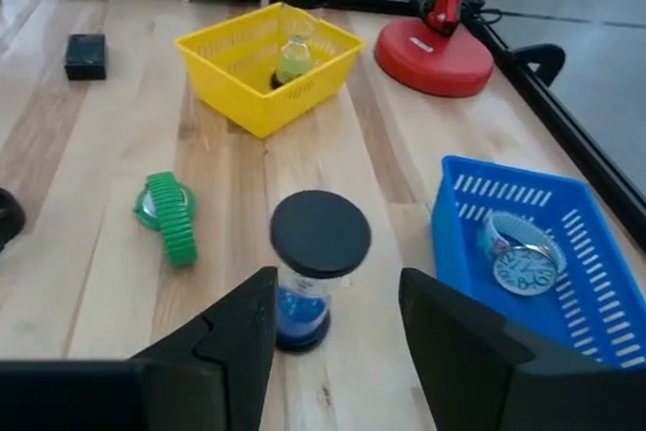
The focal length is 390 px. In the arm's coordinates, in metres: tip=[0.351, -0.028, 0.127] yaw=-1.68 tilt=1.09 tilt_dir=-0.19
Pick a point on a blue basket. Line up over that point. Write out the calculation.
Blue basket: pixel (591, 313)
Spot straight below the gripper: (286, 419)
Offset right in the image ≈ 0.197 m
Offset up in the image ≈ 0.063 m
Image right, in the arm's axes = (cos(yaw), sin(yaw)) = (cos(-1.68), sin(-1.68)) = (-0.109, -0.994)
Image up, in the arm's axes = (-sin(yaw), cos(yaw)) = (0.994, -0.109)
Move = offset right × image right + offset up × image up = 0.197 × (-0.109, -0.994) + 0.063 × (0.994, -0.109) = (0.041, -0.203) m
Goal = tip + move = (0.351, -0.028) + (0.041, -0.203) = (0.392, -0.231) m
Length of the move = √(0.041² + (-0.203)²) = 0.207 m
Lined up to begin with (within 0.02 m)? 0.207 ≥ 0.02, so no
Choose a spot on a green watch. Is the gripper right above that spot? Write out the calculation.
Green watch: pixel (165, 202)
Spot straight below the gripper: (286, 419)
Offset right in the image ≈ -0.086 m
Offset up in the image ≈ 0.113 m
Image right, in the arm's axes = (cos(yaw), sin(yaw)) = (cos(-1.68), sin(-1.68)) = (-0.109, -0.994)
Image up, in the arm's axes = (-sin(yaw), cos(yaw)) = (0.994, -0.109)
Move = offset right × image right + offset up × image up = -0.086 × (-0.109, -0.994) + 0.113 × (0.994, -0.109) = (0.122, 0.073) m
Goal = tip + move = (0.351, -0.028) + (0.122, 0.073) = (0.473, 0.045) m
Length of the move = √(0.122² + 0.073²) = 0.142 m
Lined up (within 0.02 m)? 0.142 ≥ 0.02, so no
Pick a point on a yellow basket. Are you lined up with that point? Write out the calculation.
Yellow basket: pixel (229, 52)
Spot straight below the gripper: (286, 419)
Offset right in the image ≈ -0.071 m
Offset up in the image ≈ 0.321 m
Image right, in the arm's axes = (cos(yaw), sin(yaw)) = (cos(-1.68), sin(-1.68)) = (-0.109, -0.994)
Image up, in the arm's axes = (-sin(yaw), cos(yaw)) = (0.994, -0.109)
Move = offset right × image right + offset up × image up = -0.071 × (-0.109, -0.994) + 0.321 × (0.994, -0.109) = (0.327, 0.036) m
Goal = tip + move = (0.351, -0.028) + (0.327, 0.036) = (0.678, 0.008) m
Length of the move = √(0.327² + 0.036²) = 0.329 m
Lined up (within 0.02 m)? 0.329 ≥ 0.02, so no
